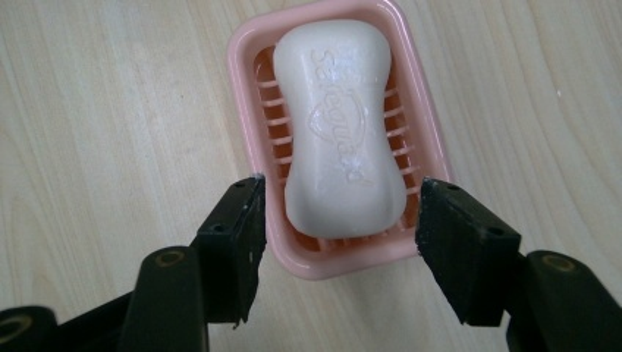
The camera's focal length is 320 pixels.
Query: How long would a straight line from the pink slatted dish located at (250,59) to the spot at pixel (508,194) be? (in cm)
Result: Approximately 15.0 cm.
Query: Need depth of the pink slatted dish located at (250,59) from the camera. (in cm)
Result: Approximately 14.5 cm.
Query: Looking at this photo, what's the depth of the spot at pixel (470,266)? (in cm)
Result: Approximately 7.3 cm.
